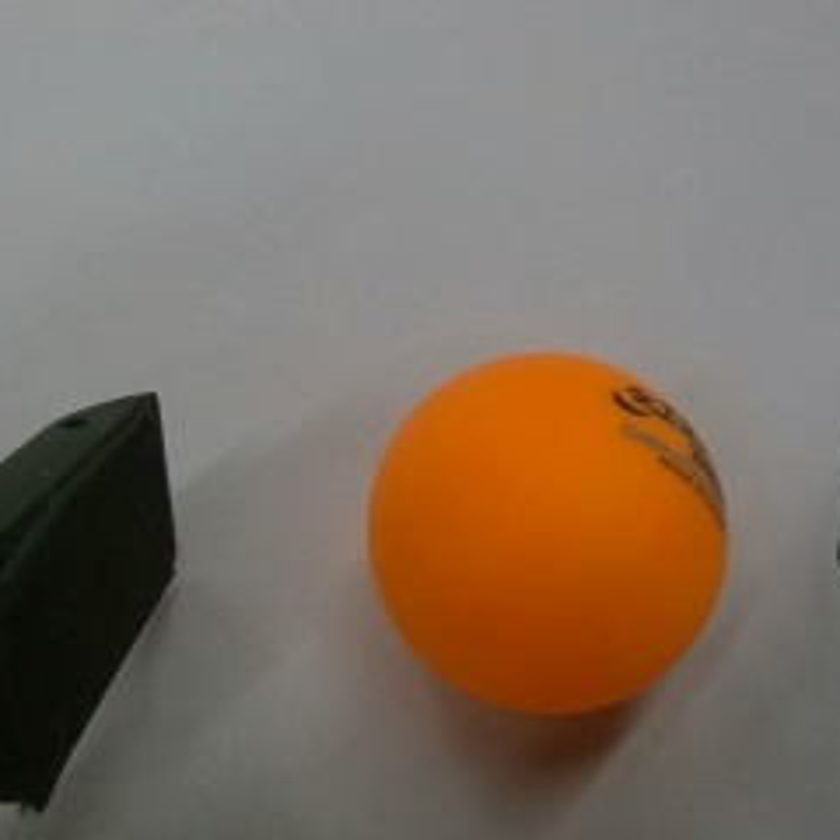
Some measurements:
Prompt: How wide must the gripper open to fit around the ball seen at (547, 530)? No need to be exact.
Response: The ball seen at (547, 530): about 0.04 metres.

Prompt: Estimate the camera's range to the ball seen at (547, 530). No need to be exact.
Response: The ball seen at (547, 530) sits about 0.07 metres away.

